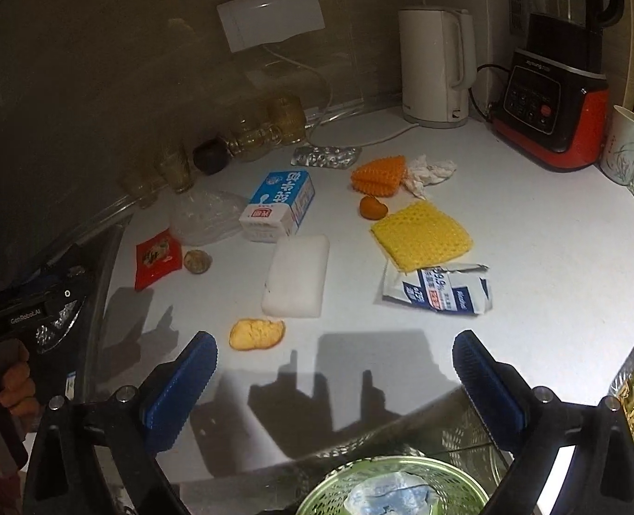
### dist the spot at pixel (225, 214) to the spot at pixel (376, 155), in cm? Roughly is fine. Format: JSON
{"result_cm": 27}

### Give me the depth of the spot at pixel (376, 155). In cm, please. Roughly is fine. Format: JSON
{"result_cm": 46}

### I'd like the distance from the camera to the spot at pixel (241, 17). In cm, please. Roughly is fine. Format: JSON
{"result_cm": 36}

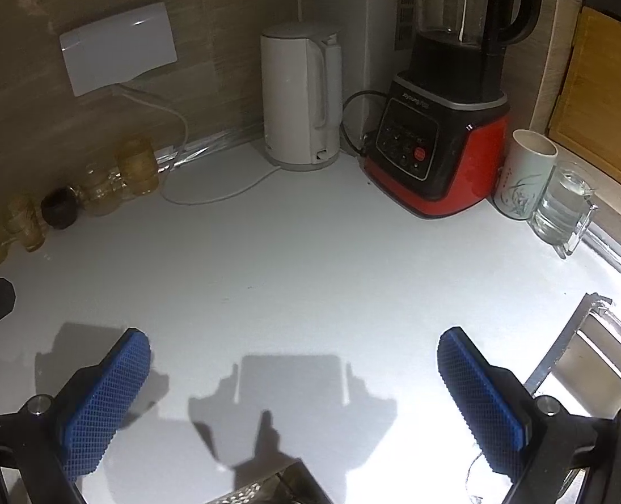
### dist the spot at pixel (138, 432) to the spot at pixel (393, 410), in cm? Roughly is fine. Format: JSON
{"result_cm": 27}

### Give me the depth of the spot at pixel (520, 324). In cm, please. Roughly is fine. Format: JSON
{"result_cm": 39}

### I'd like the distance from the camera to the spot at pixel (100, 288). In cm, please. Roughly is fine. Format: JSON
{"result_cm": 44}

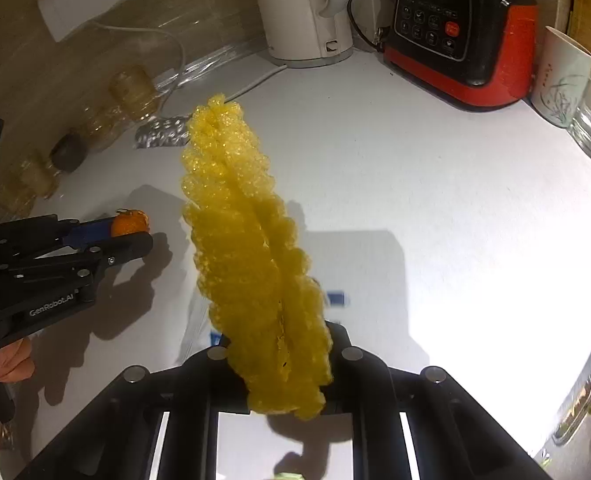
### dist the spot at pixel (131, 134) to the spot at pixel (97, 366), in cm? Roughly is fine. Format: JSON
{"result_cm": 36}

### Give me the depth of the spot at pixel (70, 134). In cm, please. Roughly is fine. Format: JSON
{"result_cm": 34}

### I'd like the distance from the camera to the spot at pixel (390, 148). In cm, please. Roughly is fine. Format: JSON
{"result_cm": 24}

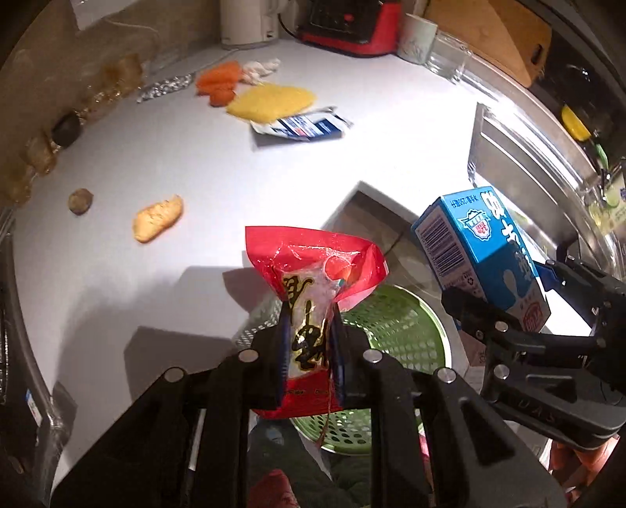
### dist the spot at pixel (352, 453) to the spot at pixel (433, 106), in cm? Roughly is fine. Format: JSON
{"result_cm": 56}

### Give me the depth of the spot at pixel (163, 344). In cm, please. Roughly is fine. Format: JSON
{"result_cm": 16}

### I'd like the distance from the camera to the spot at pixel (439, 119). In cm, please. Roughly is fine. Format: JSON
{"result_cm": 30}

